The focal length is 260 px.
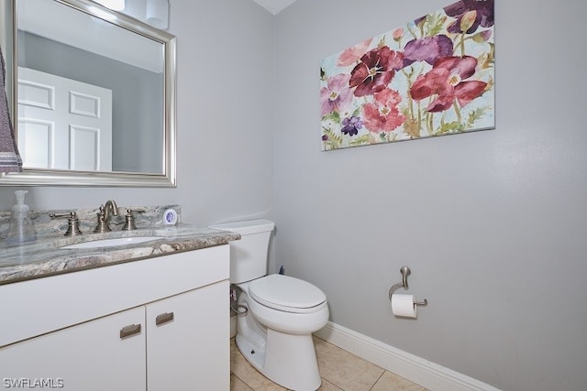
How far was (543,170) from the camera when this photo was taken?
1028mm

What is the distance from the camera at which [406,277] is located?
4.46ft

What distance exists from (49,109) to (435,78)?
5.72 ft

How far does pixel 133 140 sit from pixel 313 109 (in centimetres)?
109

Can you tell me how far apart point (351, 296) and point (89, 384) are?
4.17 ft

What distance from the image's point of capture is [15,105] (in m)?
1.03

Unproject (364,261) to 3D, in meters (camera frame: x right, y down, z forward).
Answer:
(0.42, 0.39, 1.53)

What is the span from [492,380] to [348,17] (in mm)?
2018

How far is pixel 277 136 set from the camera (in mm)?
1992

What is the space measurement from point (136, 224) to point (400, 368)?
61.7 inches

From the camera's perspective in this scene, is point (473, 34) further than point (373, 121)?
No

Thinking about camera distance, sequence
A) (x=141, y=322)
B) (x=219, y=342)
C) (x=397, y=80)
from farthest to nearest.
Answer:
(x=397, y=80), (x=219, y=342), (x=141, y=322)

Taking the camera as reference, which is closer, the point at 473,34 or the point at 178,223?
the point at 473,34

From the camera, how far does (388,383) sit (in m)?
1.33

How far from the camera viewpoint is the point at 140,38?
1345mm

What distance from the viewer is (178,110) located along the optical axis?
1.46 metres

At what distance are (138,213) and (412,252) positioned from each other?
142cm

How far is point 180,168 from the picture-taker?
1.47 metres

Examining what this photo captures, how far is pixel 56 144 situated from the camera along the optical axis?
3.65 feet

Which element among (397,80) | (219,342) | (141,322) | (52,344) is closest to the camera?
(52,344)

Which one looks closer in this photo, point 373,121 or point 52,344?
point 52,344

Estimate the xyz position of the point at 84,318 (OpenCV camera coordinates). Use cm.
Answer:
(-60, 35, 74)

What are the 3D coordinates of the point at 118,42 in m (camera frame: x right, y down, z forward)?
(-0.87, -0.76, 1.28)
